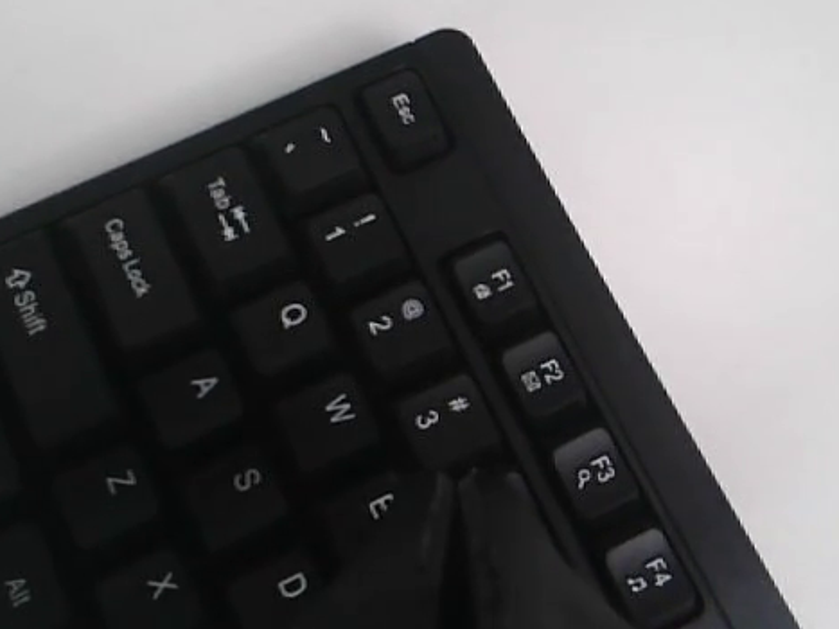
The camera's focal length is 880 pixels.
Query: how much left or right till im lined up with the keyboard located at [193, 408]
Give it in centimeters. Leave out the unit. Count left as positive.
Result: +4.4
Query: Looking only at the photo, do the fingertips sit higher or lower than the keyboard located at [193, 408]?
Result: lower
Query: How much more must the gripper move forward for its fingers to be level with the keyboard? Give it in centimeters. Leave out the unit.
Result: 4.0
